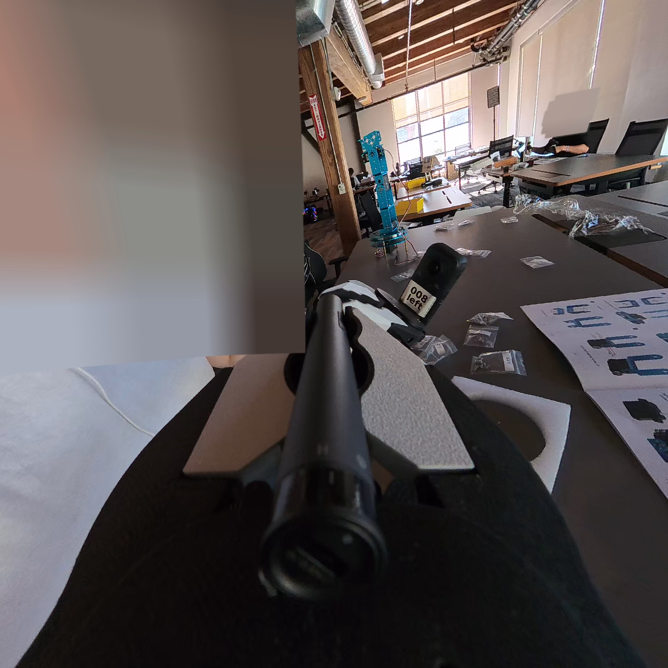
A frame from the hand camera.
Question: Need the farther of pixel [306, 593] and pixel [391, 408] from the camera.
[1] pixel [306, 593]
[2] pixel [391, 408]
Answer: [2]

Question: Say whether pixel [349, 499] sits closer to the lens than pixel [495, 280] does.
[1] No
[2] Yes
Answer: [2]

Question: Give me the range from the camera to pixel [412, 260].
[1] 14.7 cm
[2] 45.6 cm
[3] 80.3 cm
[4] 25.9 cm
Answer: [3]

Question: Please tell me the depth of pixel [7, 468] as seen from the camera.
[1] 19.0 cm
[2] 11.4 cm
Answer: [1]

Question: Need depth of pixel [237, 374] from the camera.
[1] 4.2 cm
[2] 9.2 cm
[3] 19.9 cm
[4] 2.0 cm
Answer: [2]

